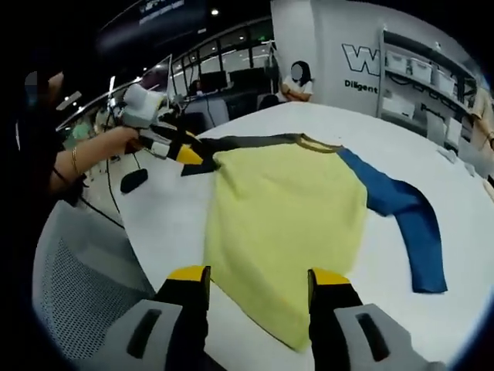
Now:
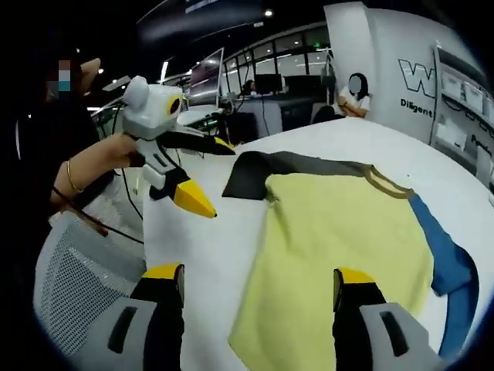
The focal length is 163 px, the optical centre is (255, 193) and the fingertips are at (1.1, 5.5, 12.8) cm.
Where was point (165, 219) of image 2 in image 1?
[138, 201]
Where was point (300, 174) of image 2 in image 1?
[241, 148]
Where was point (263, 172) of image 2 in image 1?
[211, 152]
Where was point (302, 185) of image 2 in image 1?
[243, 156]
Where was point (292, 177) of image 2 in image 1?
[234, 151]
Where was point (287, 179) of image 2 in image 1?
[230, 153]
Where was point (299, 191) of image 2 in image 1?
[241, 160]
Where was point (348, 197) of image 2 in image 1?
[283, 158]
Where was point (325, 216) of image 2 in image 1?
[262, 172]
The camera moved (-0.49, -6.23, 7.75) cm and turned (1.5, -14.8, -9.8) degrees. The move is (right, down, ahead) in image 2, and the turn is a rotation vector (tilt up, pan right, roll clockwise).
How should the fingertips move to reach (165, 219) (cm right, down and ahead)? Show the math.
In image 1: (138, 201)
Lens distortion: too large to triangulate
Estimated depth: about 28.8 cm
Right of the camera: about -17.9 cm
Down from the camera: about 5.2 cm
Offset = (right, down, depth) - fingertips = (-17.9, 5.2, 28.8) - (1.1, 5.5, 12.8) = (-19.0, -0.3, 16.0) cm
Between the fingers? no
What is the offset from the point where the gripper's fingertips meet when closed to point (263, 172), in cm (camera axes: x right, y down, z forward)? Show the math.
In image 1: (211, 152)
Lens distortion: too large to triangulate
Estimated depth: about 36.7 cm
Right of the camera = (x - centre x) * depth / focal length = (263 - 255) * 36.7 / 163 = 1.8 cm
Down from the camera = (y - centre y) * depth / focal length = (172 - 193) * 36.7 / 163 = -4.7 cm
Offset = (right, down, depth) - fingertips = (1.8, -4.7, 36.7) - (1.1, 5.5, 12.8) = (0.7, -10.2, 23.9) cm
Between the fingers? no
